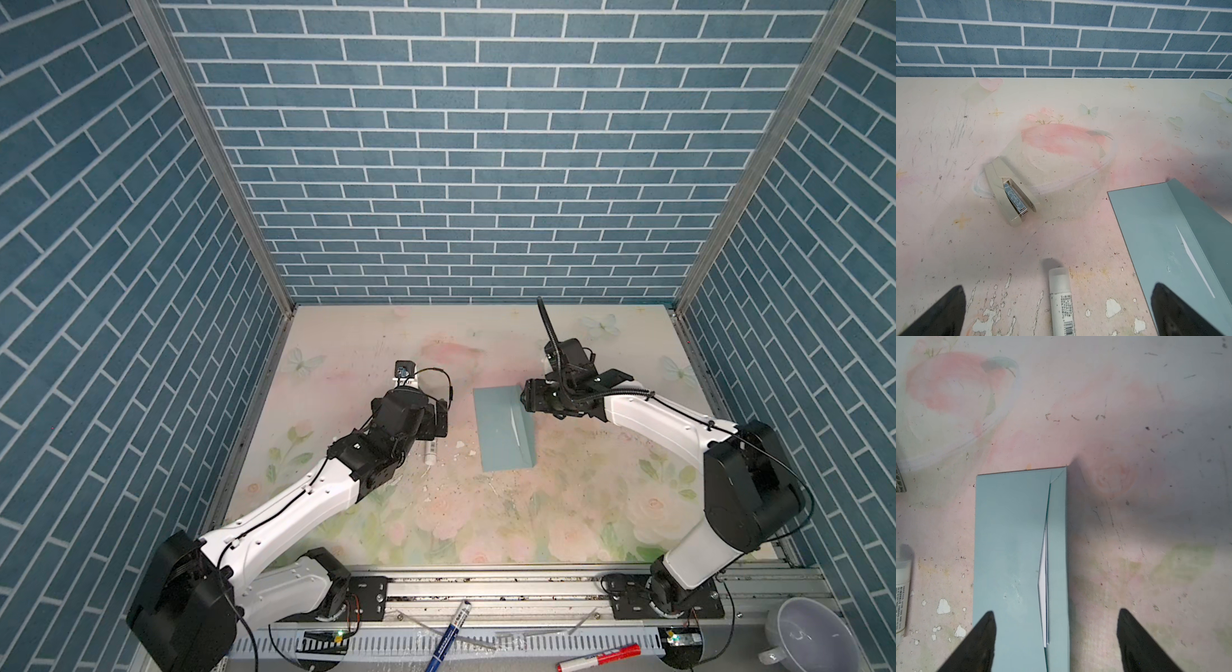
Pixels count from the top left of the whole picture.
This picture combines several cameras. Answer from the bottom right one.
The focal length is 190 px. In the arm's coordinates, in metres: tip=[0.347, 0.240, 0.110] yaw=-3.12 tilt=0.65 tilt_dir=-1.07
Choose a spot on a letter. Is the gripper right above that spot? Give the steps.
Letter: at (1043, 569)
Where the gripper would land: (1084, 577)
Gap right in the image: about -0.041 m
Gap up in the image: about 0.006 m
Image right, in the arm's axes = (cos(yaw), sin(yaw)) = (cos(-3.12), sin(-3.12)) = (-1.000, -0.022)
Image up, in the arm's axes = (-sin(yaw), cos(yaw)) = (0.022, -1.000)
Move = gap right * image right + gap up * image up = -0.041 * (-1.000, -0.022) + 0.006 * (0.022, -1.000) = (0.041, -0.005) m
New position = tip + move = (0.347, 0.240) + (0.041, -0.005) = (0.388, 0.235) m
Length of the move = sqrt(0.041^2 + (-0.005)^2) = 0.041 m
Lined up (within 0.02 m)? 0.041 >= 0.02, so no
